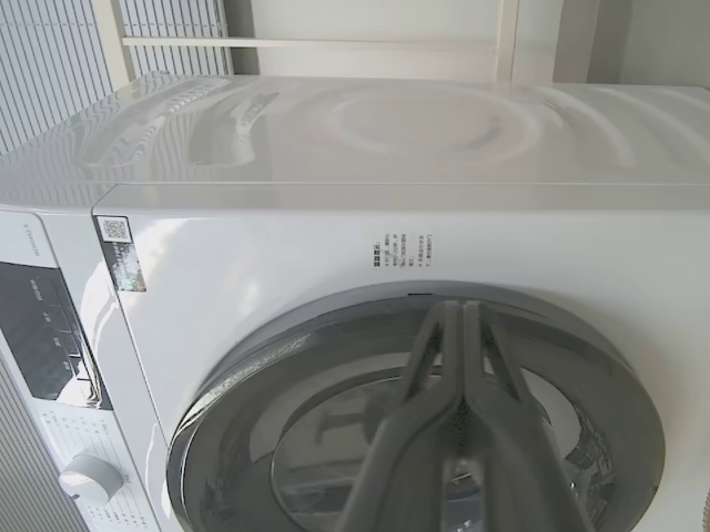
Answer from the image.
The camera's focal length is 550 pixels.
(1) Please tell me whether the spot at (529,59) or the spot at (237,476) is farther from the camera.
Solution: spot at (529,59)
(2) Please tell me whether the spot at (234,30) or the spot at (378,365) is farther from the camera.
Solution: spot at (234,30)
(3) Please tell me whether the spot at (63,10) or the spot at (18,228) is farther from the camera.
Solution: spot at (63,10)
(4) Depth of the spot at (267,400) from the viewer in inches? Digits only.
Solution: 18.7
